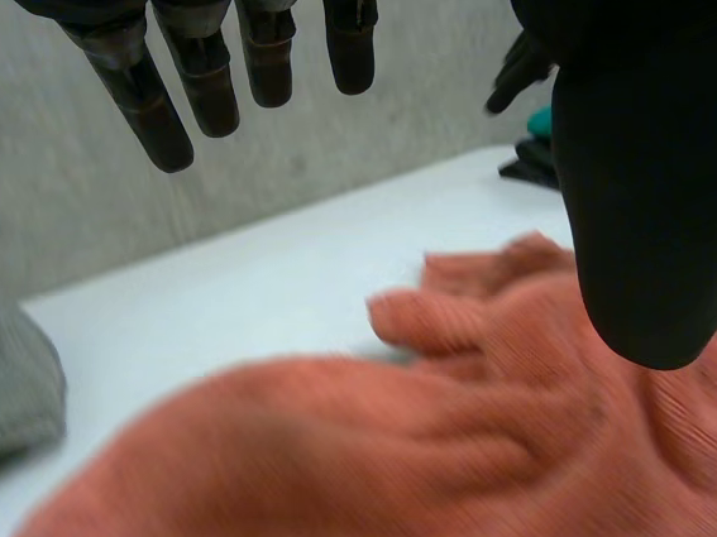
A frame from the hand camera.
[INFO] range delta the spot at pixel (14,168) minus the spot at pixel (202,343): 17.2 cm
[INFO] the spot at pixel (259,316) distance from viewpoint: 47.6 cm
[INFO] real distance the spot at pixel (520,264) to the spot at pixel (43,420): 39.2 cm
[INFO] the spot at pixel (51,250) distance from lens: 66.3 cm
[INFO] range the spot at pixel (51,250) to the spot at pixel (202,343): 35.5 cm
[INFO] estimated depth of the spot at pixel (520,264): 44.4 cm
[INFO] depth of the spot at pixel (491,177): 79.6 cm
